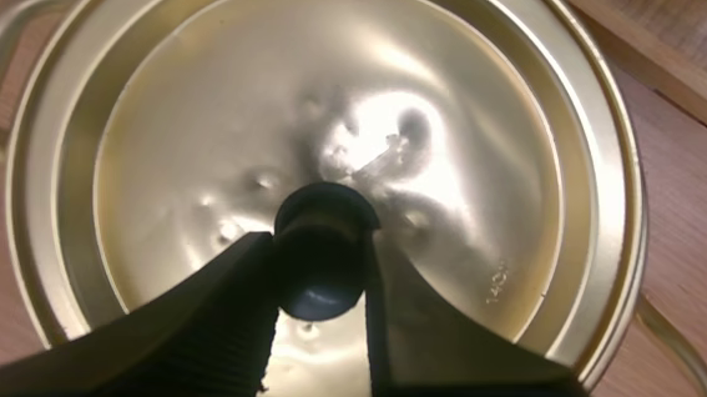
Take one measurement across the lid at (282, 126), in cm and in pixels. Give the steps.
Real size ~ 16.4 cm
Edge pixels: (22, 106), (635, 154)
Apparent size = sqrt((635 - 22)**2 + (154 - 106)**2) = 615 px
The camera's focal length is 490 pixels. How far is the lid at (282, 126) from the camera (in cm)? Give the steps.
Depth = focal length * real size / apparent size = 490 * 16.4 / 615 = 13.1 cm
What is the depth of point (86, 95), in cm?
12.9
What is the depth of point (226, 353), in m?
0.09
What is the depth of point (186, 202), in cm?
14.4
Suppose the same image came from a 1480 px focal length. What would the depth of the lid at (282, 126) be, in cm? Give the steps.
Depth = focal length * real size / apparent size = 1480 * 16.4 / 615 = 39.5 cm
